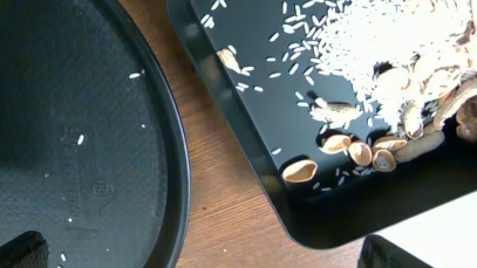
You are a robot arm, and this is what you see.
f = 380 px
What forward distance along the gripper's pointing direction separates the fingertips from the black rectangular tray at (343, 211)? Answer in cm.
About 12.7 centimetres.
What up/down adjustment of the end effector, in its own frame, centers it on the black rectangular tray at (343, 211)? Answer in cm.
Move 8.9 centimetres down.
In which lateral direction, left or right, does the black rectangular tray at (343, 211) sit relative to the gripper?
Going by the photo, right.
